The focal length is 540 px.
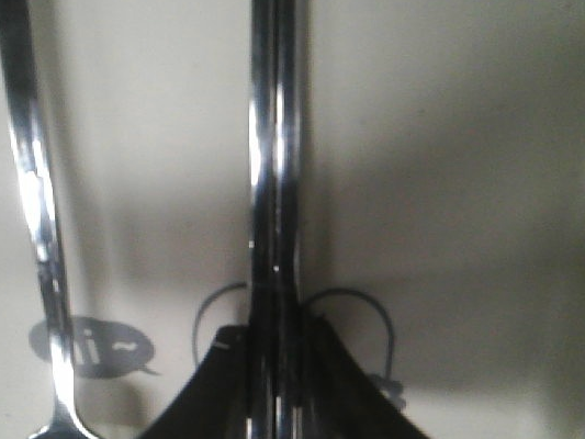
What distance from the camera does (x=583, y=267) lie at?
11.4cm

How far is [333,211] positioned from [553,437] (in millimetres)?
72

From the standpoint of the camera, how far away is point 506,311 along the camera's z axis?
0.120 m

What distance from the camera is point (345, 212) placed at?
0.378 feet

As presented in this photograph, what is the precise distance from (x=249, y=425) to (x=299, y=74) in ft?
0.256

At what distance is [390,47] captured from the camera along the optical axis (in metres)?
0.103

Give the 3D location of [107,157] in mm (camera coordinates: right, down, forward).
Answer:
(-40, -13, 115)

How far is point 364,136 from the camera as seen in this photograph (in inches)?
4.30

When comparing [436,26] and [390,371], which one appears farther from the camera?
[390,371]

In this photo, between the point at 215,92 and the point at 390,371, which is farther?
the point at 390,371

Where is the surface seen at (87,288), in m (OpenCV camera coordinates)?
(-0.049, 0.016, 0.127)

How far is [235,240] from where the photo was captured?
120mm

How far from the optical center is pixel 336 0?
100 millimetres

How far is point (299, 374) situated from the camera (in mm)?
124

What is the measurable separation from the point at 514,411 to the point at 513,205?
0.166 feet

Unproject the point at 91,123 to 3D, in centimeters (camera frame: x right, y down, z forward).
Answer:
(-4.2, -2.0, 11.3)

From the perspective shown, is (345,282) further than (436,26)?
Yes

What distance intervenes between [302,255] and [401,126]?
0.034 m

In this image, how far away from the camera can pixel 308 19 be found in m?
0.102

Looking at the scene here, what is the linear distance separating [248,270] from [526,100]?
0.066 metres
